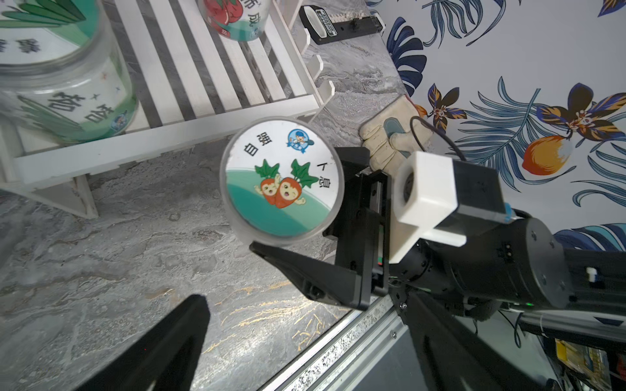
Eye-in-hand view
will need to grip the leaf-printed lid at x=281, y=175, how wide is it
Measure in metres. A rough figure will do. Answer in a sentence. A grasp on the leaf-printed lid at x=281, y=175 requires a jaw opening of about 0.08m.
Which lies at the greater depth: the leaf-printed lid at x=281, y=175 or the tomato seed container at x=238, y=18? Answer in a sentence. Of the leaf-printed lid at x=281, y=175 and the tomato seed container at x=238, y=18, the one with the larger depth is the tomato seed container.
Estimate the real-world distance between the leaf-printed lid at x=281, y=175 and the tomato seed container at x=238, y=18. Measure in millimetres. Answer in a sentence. The direct distance between the leaf-printed lid at x=281, y=175 and the tomato seed container at x=238, y=18 works out to 211mm.
